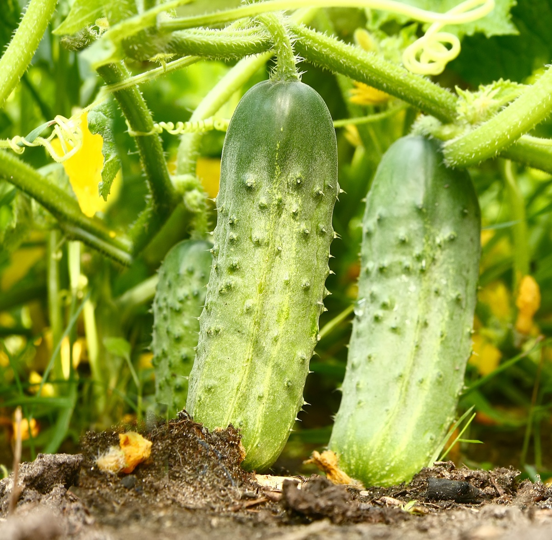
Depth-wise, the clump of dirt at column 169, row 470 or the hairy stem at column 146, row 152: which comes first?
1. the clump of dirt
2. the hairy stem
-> 1.
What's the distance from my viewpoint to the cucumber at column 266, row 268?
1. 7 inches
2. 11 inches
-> 2.
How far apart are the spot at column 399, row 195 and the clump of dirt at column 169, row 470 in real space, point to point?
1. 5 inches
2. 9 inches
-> 1.
